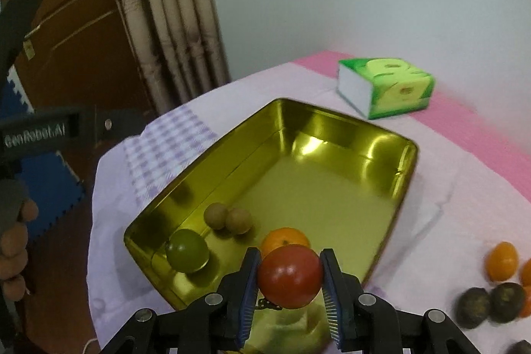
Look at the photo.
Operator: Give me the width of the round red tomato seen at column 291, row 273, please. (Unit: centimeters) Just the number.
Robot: 2.8
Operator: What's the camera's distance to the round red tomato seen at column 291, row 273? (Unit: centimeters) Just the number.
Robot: 9.6
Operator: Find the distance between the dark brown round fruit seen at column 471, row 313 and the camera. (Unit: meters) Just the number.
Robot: 0.124
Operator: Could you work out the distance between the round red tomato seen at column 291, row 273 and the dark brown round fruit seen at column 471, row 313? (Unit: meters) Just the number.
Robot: 0.156
